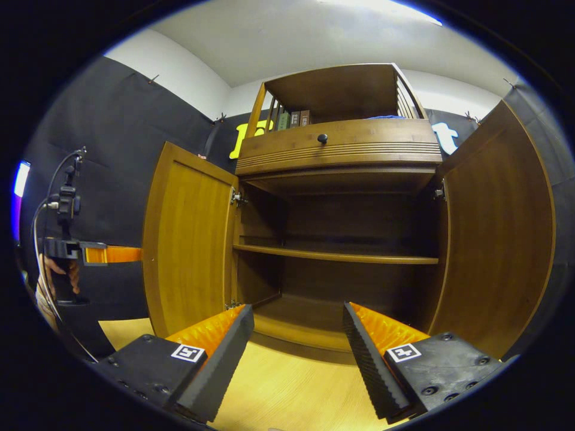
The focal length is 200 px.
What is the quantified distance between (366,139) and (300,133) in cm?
18.7

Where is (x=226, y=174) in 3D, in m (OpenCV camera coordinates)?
(-0.173, -0.132, 0.515)

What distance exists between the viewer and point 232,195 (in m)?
0.539

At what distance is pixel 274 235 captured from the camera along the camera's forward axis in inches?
29.42

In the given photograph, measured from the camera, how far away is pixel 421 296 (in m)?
0.383

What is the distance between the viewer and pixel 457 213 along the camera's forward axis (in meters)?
0.252

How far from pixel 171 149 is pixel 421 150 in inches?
22.09

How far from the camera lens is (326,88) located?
26.95 inches

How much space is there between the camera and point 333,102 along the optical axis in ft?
2.528

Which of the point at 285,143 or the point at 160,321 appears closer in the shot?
the point at 160,321

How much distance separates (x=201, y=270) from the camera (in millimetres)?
435

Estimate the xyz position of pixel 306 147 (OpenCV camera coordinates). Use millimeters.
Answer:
(49, -203, 474)

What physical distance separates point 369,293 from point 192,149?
1.317 meters

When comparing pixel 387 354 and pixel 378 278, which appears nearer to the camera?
pixel 387 354

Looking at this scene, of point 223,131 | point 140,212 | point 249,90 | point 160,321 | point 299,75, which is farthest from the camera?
point 249,90

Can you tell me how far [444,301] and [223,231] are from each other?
57.3cm

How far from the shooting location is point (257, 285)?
2.165ft

